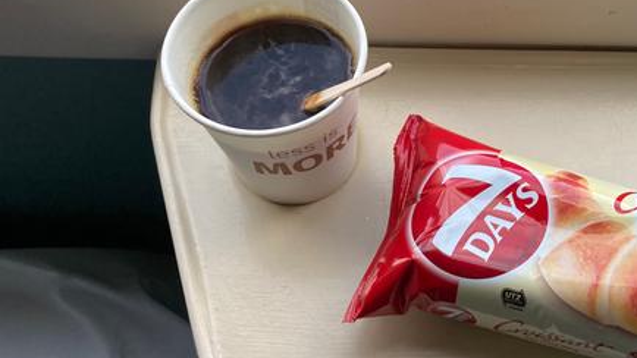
At its longest, the black coffee measures roughly 6 cm.
Taking depth into account, the white paper cup located at (x=281, y=147) and the black coffee located at (x=270, y=72) are 4 cm apart.
The camera sees the black coffee at a depth of 60 cm.
